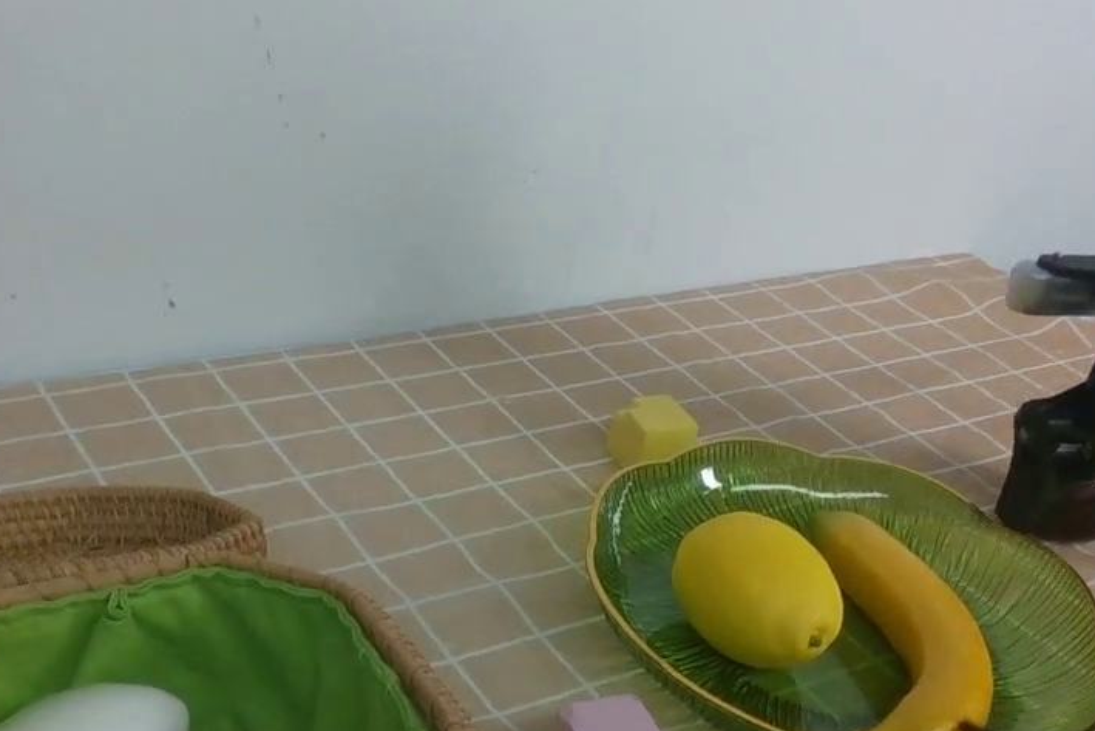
For someone facing the lens head-on, which arm, right or left, would have to reach across their body to touch the ribbed green plate @ <830, 711>? -> right
Would the ribbed green plate @ <830, 711> sit on the left once the photo is rotated through 180 degrees? -> yes
